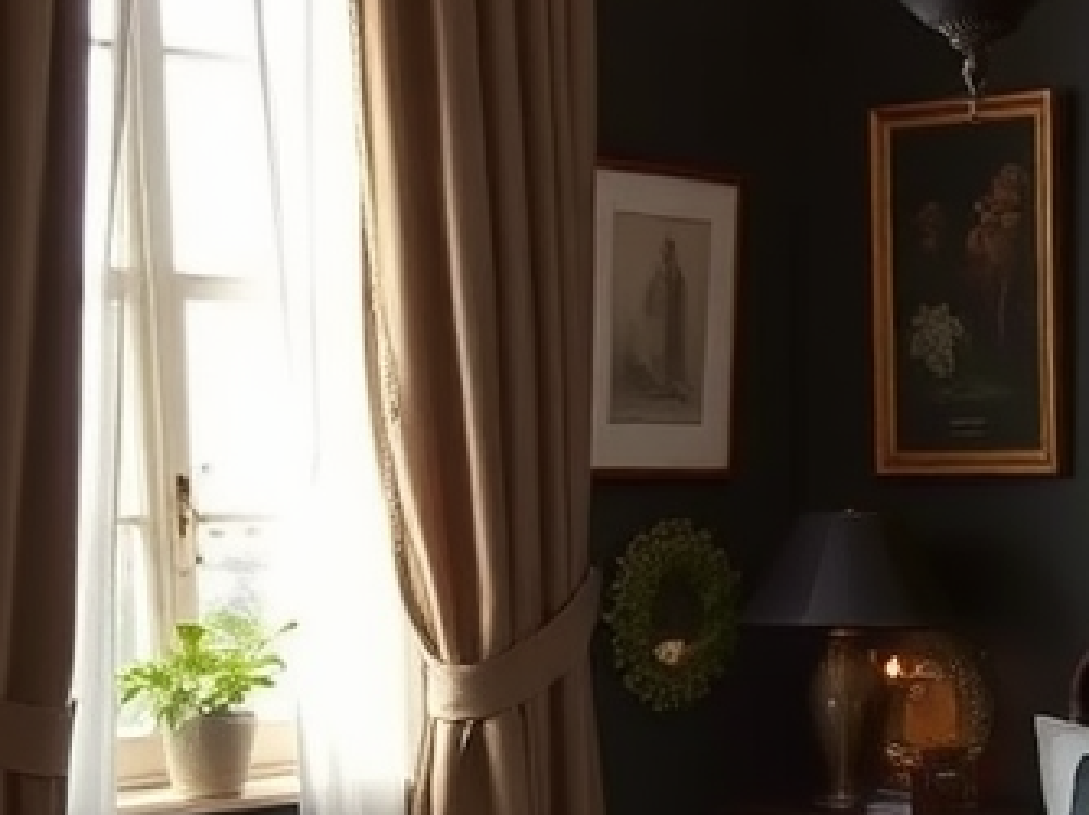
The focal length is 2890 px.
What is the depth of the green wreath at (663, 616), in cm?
581.6
